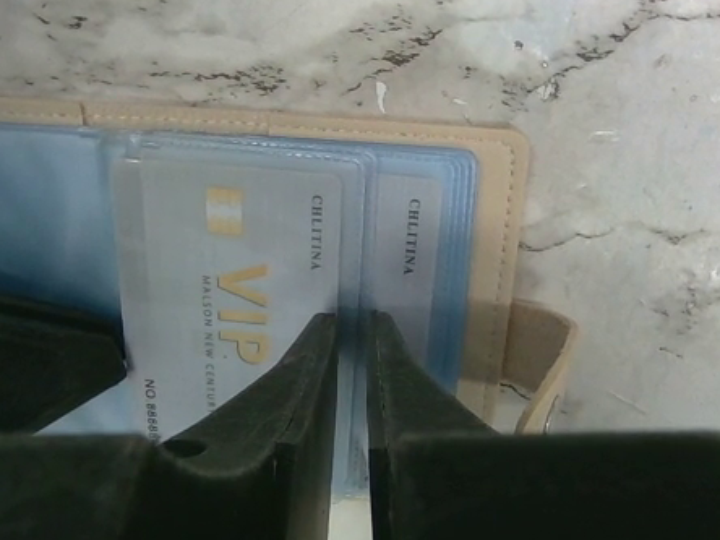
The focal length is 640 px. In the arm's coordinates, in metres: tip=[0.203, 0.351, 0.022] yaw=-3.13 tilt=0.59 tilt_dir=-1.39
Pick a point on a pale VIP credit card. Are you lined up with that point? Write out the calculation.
Pale VIP credit card: at (231, 248)
Where the gripper would land: (360, 311)
Offset right in the image ≈ -0.029 m
Offset up in the image ≈ 0.018 m
Image right, in the arm's axes = (cos(yaw), sin(yaw)) = (cos(-3.13), sin(-3.13)) = (-1.000, -0.012)
Image up, in the arm's axes = (-sin(yaw), cos(yaw)) = (0.012, -1.000)
Move = offset right * image right + offset up * image up = -0.029 * (-1.000, -0.012) + 0.018 * (0.012, -1.000) = (0.029, -0.018) m
Goal = tip + move = (0.203, 0.351) + (0.029, -0.018) = (0.232, 0.333) m
Length of the move = sqrt(0.029^2 + (-0.018)^2) = 0.034 m
Lined up (within 0.02 m)? 0.034 >= 0.02, so no
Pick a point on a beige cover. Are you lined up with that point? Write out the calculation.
Beige cover: at (522, 339)
Where the gripper would land: (360, 311)
Offset right in the image ≈ 0.039 m
Offset up in the image ≈ -0.005 m
Image right, in the arm's axes = (cos(yaw), sin(yaw)) = (cos(-3.13), sin(-3.13)) = (-1.000, -0.012)
Image up, in the arm's axes = (-sin(yaw), cos(yaw)) = (0.012, -1.000)
Move = offset right * image right + offset up * image up = 0.039 * (-1.000, -0.012) + (-0.005) * (0.012, -1.000) = (-0.039, 0.005) m
Goal = tip + move = (0.203, 0.351) + (-0.039, 0.005) = (0.164, 0.356) m
Length of the move = sqrt((-0.039)^2 + 0.005^2) = 0.039 m
Lined up (within 0.02 m)? 0.039 >= 0.02, so no
